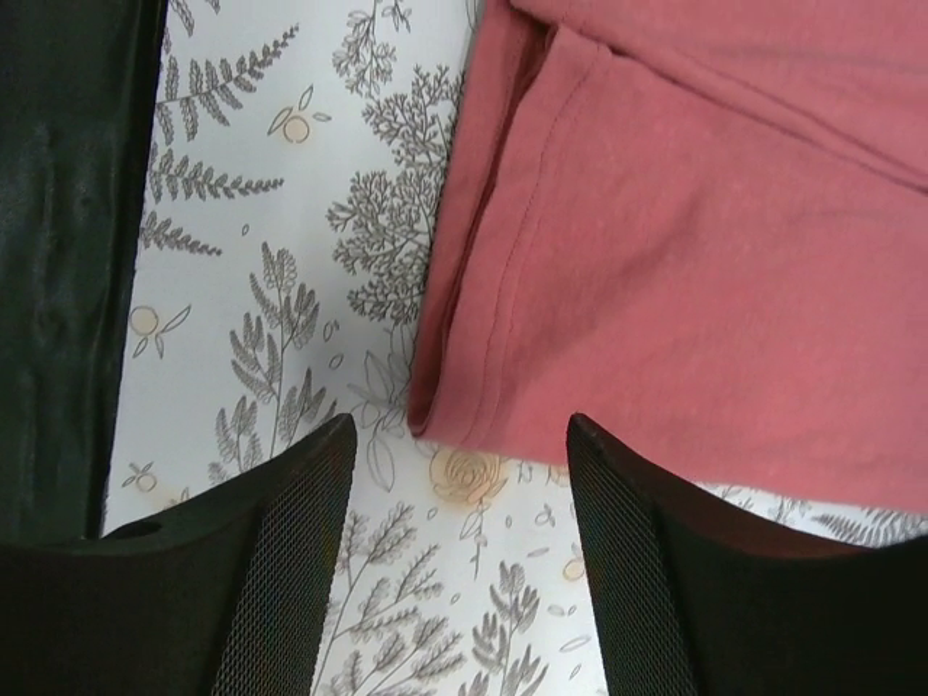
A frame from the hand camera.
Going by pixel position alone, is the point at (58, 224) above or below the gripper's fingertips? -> above
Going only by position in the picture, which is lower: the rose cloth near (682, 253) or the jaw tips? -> the jaw tips
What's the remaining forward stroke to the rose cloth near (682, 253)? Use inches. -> 3.2 in
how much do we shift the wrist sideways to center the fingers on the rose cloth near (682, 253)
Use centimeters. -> 8.0 cm to the right
